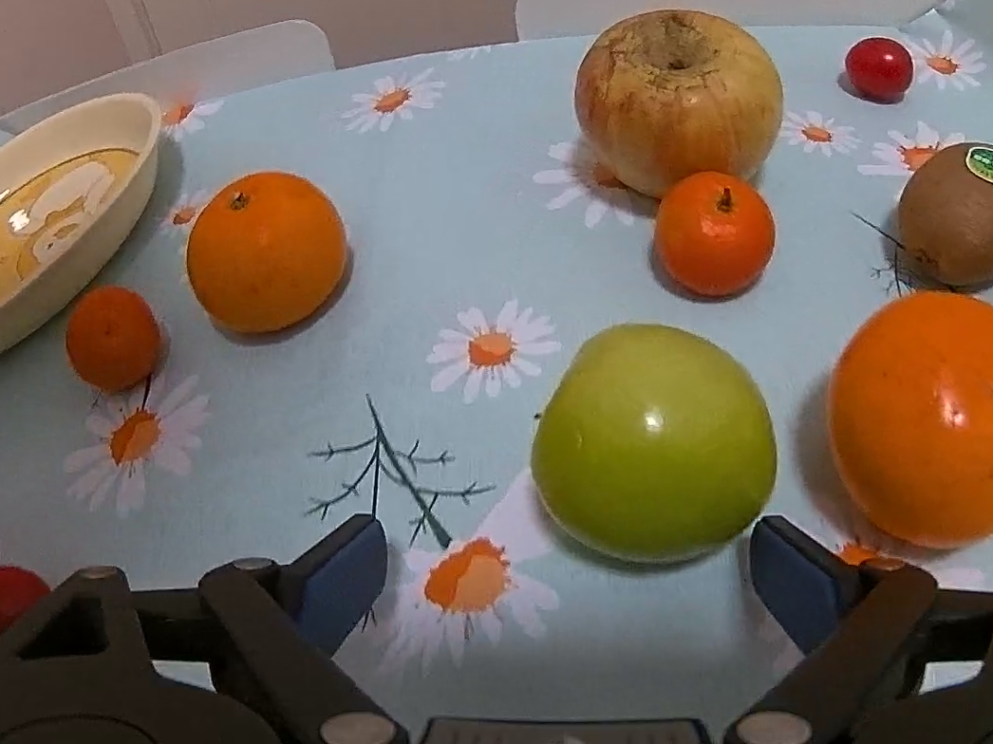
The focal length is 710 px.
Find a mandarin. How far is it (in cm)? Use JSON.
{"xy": [713, 233], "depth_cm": 20.7}
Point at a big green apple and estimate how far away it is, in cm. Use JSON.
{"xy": [654, 440], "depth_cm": 14.2}
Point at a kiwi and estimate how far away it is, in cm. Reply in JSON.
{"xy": [972, 213], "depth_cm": 19.7}
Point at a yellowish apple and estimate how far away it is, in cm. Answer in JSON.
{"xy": [678, 99], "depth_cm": 21.3}
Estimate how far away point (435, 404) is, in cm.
20.7
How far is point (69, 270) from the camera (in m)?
0.239
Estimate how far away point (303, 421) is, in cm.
20.8
